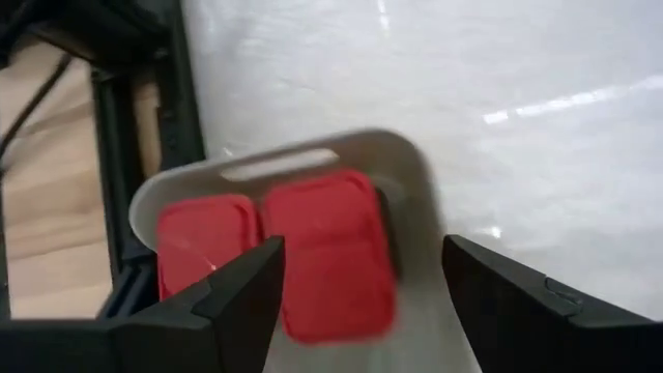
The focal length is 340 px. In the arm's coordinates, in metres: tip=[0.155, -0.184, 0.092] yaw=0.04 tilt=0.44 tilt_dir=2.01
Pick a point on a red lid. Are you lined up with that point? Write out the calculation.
Red lid: pixel (321, 211)
Spot straight below the gripper: (370, 241)
Error right in the picture ~ -0.020 m
Error up in the picture ~ 0.011 m
Picture right, in the arm's axes = (cos(yaw), sin(yaw)) = (cos(0.04), sin(0.04)) = (0.999, 0.040)
Picture up, in the arm's axes = (-sin(yaw), cos(yaw)) = (-0.040, 0.999)
Move = error right * picture right + error up * picture up = -0.020 * (0.999, 0.040) + 0.011 * (-0.040, 0.999) = (-0.020, 0.010) m
Goal = tip + move = (0.155, -0.184) + (-0.020, 0.010) = (0.135, -0.174) m
Length of the move = sqrt((-0.020)**2 + 0.010**2) = 0.022 m
Lined up (within 0.02 m)? 0.022 >= 0.02, so no
